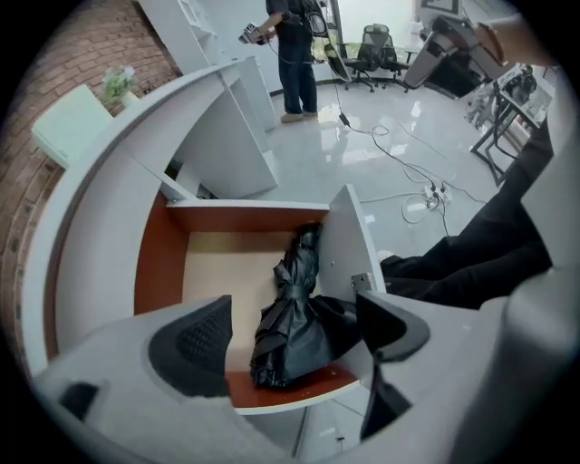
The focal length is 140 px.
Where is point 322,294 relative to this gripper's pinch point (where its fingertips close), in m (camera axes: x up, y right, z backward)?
(-0.067, 0.044, -0.127)

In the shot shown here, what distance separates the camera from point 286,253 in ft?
0.862

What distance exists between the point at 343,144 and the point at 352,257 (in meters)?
1.117

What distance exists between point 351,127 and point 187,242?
149.6 centimetres

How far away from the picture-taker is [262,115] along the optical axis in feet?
3.636

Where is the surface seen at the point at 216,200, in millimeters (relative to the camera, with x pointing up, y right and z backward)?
(45, -120, -193)

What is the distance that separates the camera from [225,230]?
265 millimetres

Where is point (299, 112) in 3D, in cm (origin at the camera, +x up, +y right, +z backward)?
(123.8, 5.9, -118.5)

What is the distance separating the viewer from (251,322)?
0.200 m

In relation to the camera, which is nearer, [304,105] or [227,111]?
[227,111]

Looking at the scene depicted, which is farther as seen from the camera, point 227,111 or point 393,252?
point 393,252

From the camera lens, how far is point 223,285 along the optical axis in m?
0.221

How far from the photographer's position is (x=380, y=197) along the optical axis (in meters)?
0.738

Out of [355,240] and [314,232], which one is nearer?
[355,240]

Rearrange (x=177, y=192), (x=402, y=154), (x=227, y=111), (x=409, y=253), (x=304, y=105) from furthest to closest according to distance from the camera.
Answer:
1. (x=304, y=105)
2. (x=402, y=154)
3. (x=409, y=253)
4. (x=227, y=111)
5. (x=177, y=192)

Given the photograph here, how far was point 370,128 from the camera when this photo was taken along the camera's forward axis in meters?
1.025

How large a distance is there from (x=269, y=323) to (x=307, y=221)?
185 millimetres

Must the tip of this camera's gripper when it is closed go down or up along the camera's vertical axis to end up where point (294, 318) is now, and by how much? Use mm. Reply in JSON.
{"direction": "down", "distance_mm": 67}

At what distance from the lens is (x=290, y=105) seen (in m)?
1.079

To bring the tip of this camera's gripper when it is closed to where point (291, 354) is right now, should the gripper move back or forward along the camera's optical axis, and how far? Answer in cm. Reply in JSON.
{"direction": "forward", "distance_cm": 2.3}

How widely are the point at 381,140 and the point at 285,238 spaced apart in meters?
1.291

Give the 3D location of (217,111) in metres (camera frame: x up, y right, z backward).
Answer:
(0.484, -0.314, -0.413)

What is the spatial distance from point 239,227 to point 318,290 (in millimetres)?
195

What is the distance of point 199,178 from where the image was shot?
70.2 centimetres

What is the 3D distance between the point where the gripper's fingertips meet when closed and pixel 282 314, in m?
0.087

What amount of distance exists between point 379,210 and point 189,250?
2.807 feet

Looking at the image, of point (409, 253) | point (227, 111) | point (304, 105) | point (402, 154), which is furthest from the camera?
point (304, 105)
